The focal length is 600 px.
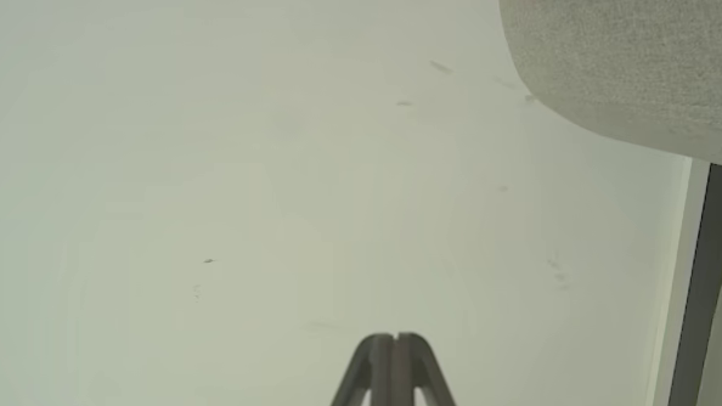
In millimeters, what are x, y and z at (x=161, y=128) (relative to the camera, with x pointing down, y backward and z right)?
(-66, -596, -184)

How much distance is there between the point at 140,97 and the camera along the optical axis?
590 mm

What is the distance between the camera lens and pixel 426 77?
0.594 metres

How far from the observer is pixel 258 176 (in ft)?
2.003

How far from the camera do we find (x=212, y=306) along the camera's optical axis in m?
0.641

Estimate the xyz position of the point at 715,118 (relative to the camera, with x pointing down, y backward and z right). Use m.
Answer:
(-0.034, -0.229, 0.137)

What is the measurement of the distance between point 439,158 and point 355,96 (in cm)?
10.0

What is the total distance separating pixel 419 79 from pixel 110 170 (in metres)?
0.306

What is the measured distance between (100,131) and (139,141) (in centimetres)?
3.4

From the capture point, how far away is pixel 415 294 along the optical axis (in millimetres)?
646

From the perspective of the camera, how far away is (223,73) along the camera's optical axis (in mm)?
587

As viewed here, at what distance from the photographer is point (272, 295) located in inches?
25.19

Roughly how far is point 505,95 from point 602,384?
37.0cm

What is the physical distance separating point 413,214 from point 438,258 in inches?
2.17

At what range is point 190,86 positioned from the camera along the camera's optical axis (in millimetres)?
589

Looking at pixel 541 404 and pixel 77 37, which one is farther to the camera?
pixel 541 404

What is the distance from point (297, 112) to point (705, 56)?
0.426 meters

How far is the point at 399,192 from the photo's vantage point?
0.618 metres

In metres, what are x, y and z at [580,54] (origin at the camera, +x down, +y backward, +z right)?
(-0.075, -0.315, 0.112)
